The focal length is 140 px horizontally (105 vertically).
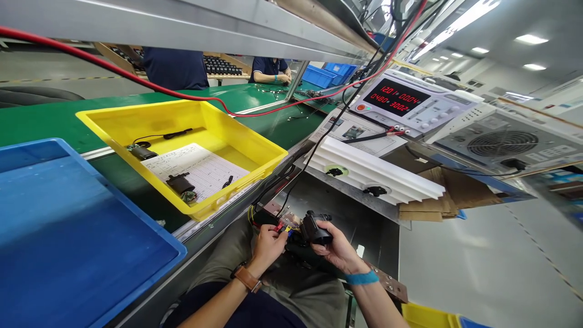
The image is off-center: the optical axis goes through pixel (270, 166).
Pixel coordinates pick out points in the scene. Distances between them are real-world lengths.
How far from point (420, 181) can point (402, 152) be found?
255 mm

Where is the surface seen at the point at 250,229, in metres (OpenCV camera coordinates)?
(-0.094, 0.394, 0.670)

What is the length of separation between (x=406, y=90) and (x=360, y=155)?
0.927 ft

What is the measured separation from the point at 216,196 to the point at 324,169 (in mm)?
526

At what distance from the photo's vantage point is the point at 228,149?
2.110 feet

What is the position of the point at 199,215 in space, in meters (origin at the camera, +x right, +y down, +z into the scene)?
(-0.197, 0.184, 0.394)

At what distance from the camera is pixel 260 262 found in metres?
0.326

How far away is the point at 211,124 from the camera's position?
2.002ft

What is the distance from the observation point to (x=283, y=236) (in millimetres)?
392

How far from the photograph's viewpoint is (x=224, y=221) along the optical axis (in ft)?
3.524

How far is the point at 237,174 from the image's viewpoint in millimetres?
540

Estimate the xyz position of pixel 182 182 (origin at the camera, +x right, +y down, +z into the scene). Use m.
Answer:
(-0.264, 0.069, 0.427)

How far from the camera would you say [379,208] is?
629mm

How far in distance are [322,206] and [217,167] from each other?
720mm

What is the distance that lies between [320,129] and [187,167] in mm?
580

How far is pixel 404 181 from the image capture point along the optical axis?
0.542 metres

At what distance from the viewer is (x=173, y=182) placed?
41.6cm
